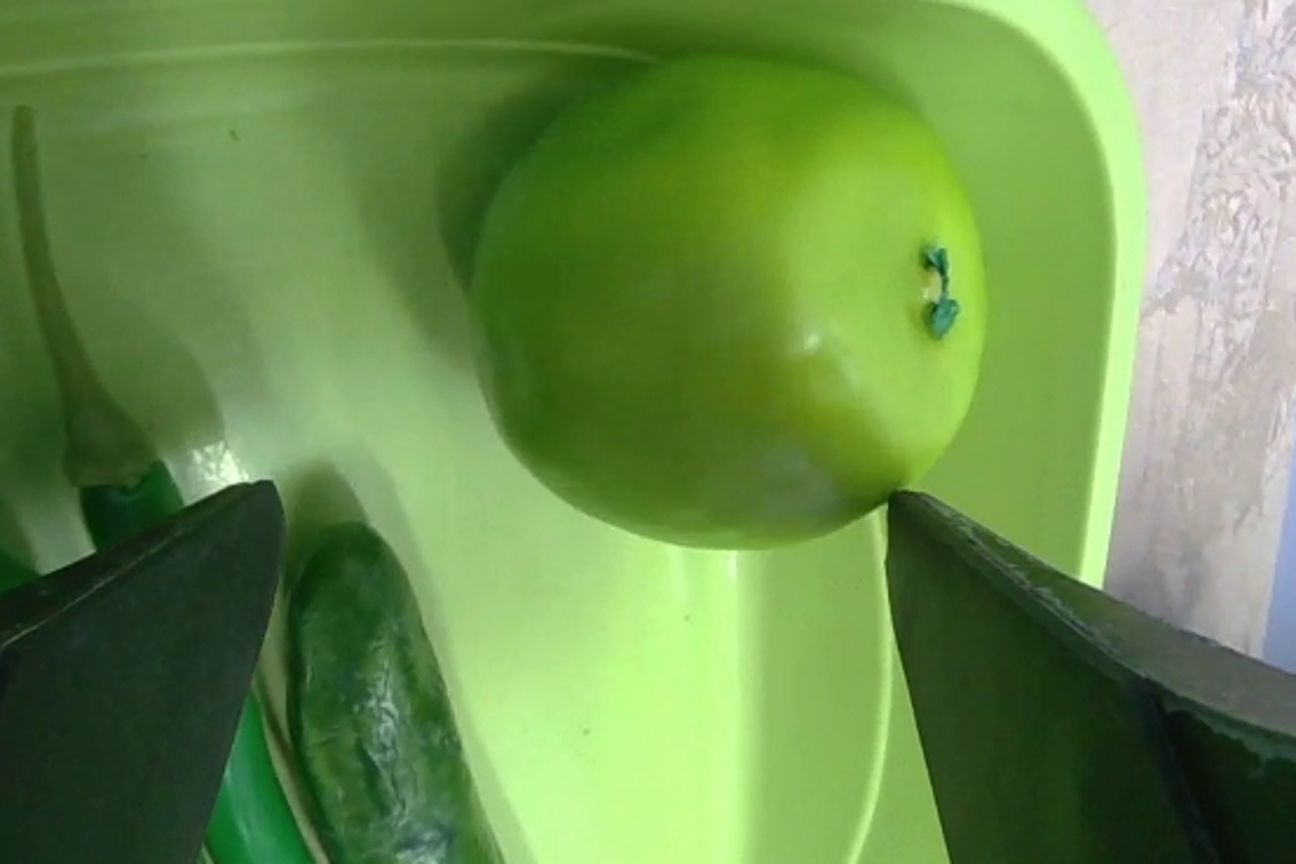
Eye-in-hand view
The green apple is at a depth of 0.135 meters.
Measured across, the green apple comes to 0.077 meters.
